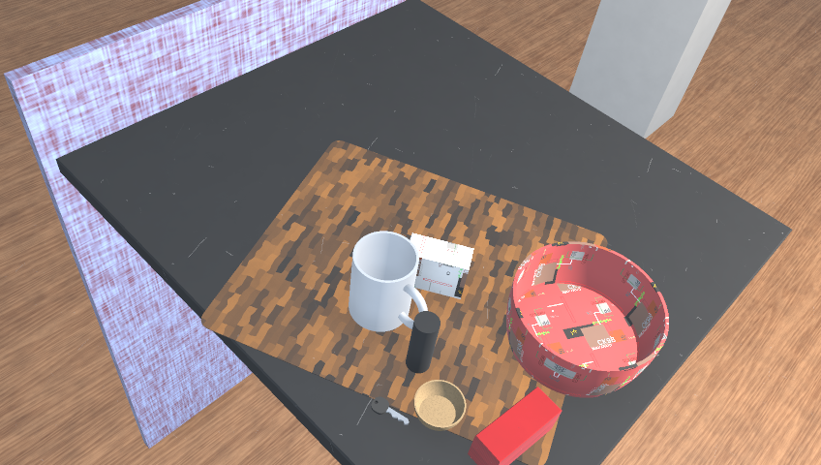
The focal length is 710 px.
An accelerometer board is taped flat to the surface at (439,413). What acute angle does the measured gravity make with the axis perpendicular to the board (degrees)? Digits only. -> 0
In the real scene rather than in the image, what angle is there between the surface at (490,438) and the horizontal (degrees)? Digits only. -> 0
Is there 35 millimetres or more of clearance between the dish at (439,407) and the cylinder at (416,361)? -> no
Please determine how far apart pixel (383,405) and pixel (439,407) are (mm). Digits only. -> 60
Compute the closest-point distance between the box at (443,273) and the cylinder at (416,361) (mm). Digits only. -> 88
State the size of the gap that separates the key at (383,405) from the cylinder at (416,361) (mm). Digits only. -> 47
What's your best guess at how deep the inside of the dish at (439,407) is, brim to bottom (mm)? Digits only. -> 20
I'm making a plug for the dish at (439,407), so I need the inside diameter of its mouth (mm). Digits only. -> 52
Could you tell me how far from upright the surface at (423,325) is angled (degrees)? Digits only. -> 89
